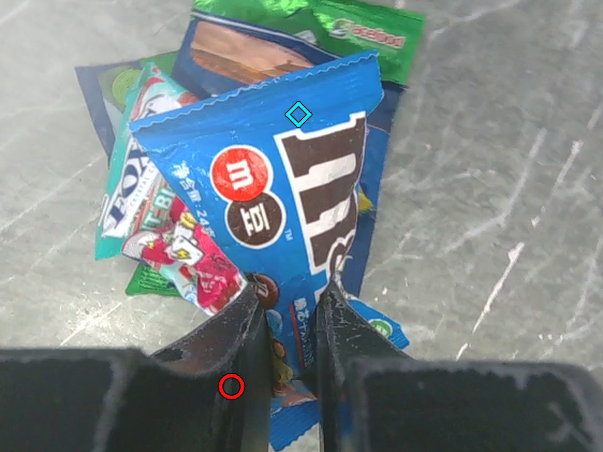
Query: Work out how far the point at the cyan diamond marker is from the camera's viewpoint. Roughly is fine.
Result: 0.10 m
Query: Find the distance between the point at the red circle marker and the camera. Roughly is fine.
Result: 0.07 m
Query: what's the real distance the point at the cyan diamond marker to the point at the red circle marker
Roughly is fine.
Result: 0.07 m
